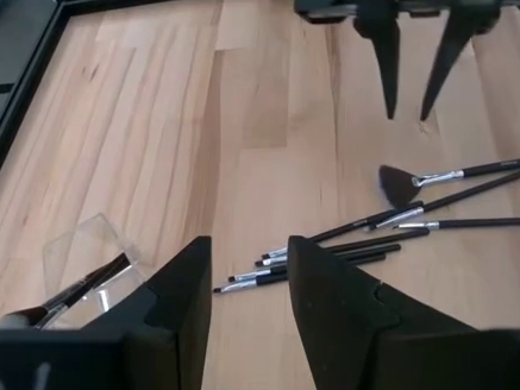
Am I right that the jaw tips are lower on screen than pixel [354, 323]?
no
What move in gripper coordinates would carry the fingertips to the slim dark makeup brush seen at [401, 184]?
right: 15.0 cm, down: 5.4 cm and forward: 21.8 cm
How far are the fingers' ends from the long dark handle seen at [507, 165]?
approximately 31.5 cm
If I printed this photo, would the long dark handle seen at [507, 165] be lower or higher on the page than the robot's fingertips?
higher
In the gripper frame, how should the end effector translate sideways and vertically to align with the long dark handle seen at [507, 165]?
right: 23.2 cm and down: 3.5 cm
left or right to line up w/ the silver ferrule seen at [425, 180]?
right
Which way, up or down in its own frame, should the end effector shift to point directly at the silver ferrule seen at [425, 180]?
down
